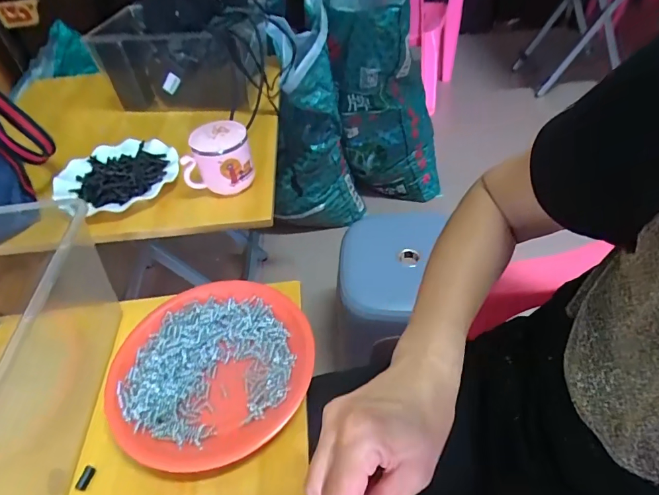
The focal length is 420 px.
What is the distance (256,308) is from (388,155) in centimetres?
92.3

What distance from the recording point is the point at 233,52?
71.8cm

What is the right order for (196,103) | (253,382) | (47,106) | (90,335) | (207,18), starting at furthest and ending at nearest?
(47,106) → (196,103) → (207,18) → (90,335) → (253,382)

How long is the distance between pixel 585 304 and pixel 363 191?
1070 mm

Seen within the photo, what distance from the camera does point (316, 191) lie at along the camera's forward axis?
1191 millimetres

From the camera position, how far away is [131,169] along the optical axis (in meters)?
0.649

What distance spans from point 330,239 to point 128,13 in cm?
76.5

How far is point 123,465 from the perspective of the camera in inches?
14.59

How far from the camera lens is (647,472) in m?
0.254

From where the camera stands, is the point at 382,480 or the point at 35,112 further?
the point at 35,112

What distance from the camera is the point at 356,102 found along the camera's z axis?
1.129 m

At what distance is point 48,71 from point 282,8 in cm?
67.8

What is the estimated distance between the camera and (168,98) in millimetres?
882

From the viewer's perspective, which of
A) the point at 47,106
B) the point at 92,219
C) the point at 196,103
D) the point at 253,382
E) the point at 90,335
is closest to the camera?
the point at 253,382

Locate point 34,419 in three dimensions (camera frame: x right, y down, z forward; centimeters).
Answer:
(-29.1, 17.0, 41.7)

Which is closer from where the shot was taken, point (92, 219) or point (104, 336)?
point (104, 336)

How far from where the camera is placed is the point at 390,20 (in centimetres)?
93.0

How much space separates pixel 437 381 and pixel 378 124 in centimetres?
100.8

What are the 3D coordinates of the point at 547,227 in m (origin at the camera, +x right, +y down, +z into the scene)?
(0.198, -0.018, 0.384)

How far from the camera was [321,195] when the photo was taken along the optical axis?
47.53 inches

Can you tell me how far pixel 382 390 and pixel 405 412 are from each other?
0.021 m

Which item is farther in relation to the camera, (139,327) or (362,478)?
(139,327)

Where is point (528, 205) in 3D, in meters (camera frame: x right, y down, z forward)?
(0.178, -0.038, 0.378)
